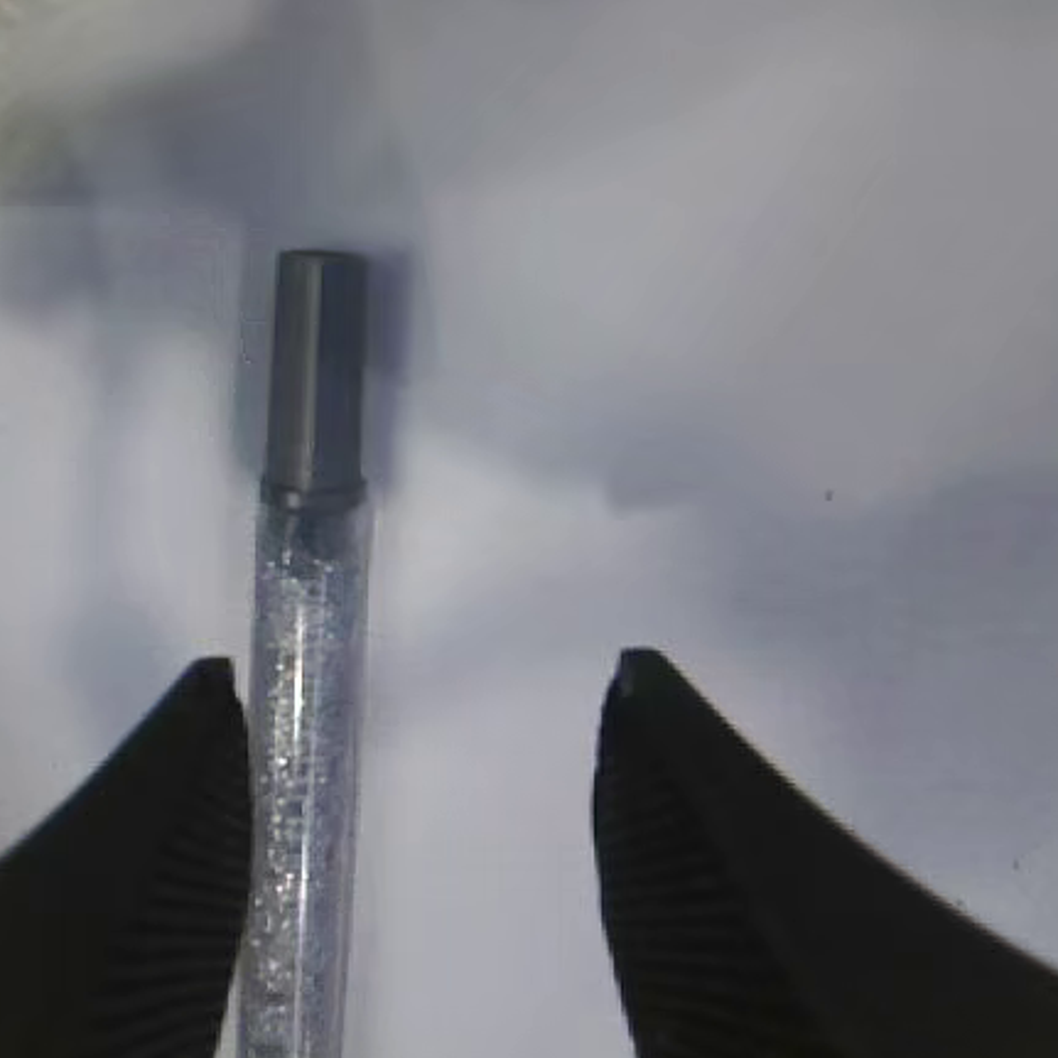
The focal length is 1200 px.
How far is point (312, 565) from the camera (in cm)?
15.8
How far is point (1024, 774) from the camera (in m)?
0.165
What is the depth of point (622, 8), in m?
0.152
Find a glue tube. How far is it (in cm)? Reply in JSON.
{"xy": [305, 705], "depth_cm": 16.3}
